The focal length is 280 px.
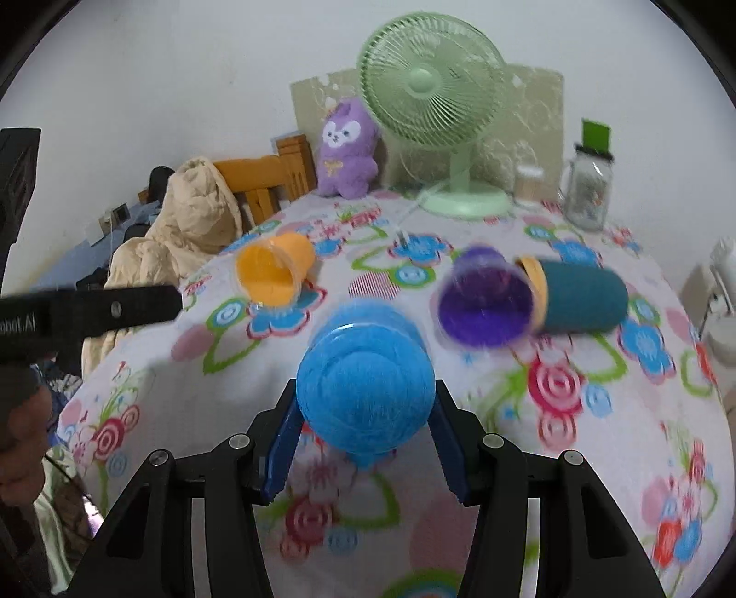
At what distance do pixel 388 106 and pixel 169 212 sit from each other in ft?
2.090

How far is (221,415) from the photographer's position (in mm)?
187

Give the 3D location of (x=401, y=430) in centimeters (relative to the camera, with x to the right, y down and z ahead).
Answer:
(1.3, 4.3, 9.8)

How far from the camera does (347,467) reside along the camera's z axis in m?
0.151

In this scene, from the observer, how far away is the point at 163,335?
0.273 metres

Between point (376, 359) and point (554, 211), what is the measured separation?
0.507 metres

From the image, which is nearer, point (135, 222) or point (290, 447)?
point (290, 447)

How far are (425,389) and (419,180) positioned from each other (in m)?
0.569

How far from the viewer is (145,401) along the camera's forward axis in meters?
0.199

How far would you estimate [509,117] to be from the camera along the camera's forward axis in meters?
0.394

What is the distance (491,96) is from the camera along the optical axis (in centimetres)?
25.4

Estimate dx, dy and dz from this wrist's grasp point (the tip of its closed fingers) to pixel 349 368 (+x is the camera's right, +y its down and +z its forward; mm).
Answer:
(-7, -17, -25)

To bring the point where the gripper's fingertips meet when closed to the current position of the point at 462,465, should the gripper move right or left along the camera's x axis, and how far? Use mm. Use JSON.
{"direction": "right", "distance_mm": 27}

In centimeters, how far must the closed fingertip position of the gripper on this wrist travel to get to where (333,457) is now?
6.2

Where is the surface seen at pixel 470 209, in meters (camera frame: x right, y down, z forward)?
(0.165, -0.167, 0.405)

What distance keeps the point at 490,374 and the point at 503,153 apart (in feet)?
1.596

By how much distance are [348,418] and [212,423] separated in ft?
0.478

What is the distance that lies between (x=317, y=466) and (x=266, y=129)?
0.767m

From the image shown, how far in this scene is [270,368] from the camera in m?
0.220

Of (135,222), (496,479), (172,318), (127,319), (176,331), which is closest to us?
(496,479)

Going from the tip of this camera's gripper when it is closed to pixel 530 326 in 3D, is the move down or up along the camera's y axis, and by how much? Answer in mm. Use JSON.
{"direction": "up", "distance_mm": 28}

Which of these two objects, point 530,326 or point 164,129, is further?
point 164,129

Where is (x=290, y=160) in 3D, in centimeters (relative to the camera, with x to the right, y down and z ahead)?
(-18.1, -36.8, 58.9)

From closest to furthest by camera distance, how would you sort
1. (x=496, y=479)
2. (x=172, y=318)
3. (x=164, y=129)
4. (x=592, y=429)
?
(x=496, y=479) < (x=172, y=318) < (x=592, y=429) < (x=164, y=129)

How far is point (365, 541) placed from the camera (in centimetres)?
11.5

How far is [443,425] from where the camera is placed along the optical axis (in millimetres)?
90
